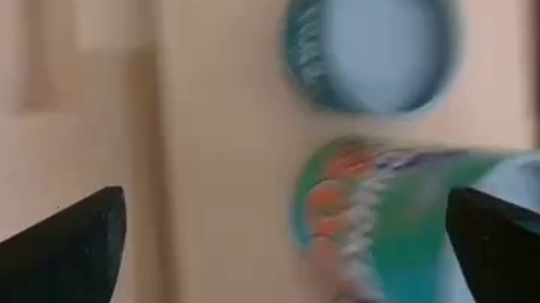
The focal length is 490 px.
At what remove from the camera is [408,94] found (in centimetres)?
19.9

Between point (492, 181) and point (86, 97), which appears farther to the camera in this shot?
point (86, 97)

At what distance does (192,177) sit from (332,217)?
0.184ft

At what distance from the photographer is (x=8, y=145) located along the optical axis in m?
0.200

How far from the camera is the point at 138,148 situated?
0.224 m

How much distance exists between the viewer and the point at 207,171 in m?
0.194

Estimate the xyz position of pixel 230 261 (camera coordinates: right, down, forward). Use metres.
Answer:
(-0.017, 0.045, 0.202)

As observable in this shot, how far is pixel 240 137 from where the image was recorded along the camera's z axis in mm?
198

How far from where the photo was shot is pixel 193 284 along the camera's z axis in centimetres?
19.7

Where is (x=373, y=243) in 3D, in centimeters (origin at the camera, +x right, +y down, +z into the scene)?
(3.4, 3.0, 16.7)

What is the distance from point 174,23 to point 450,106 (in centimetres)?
14.4

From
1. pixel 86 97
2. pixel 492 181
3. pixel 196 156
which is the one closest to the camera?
pixel 492 181

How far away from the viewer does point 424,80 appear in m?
0.202

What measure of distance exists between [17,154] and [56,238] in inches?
5.70

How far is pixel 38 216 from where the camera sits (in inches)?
8.21

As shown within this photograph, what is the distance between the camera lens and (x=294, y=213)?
0.693ft

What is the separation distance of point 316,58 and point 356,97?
0.071 feet

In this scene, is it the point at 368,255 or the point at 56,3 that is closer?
the point at 368,255

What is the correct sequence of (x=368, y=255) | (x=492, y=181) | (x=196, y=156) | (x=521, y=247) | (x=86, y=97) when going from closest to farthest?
(x=521, y=247), (x=492, y=181), (x=368, y=255), (x=196, y=156), (x=86, y=97)

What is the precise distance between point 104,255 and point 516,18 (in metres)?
0.249

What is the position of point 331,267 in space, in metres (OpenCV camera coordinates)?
(0.024, 0.046, 0.198)

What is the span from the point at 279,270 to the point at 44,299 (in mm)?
148

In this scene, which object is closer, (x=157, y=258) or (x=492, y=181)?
(x=492, y=181)
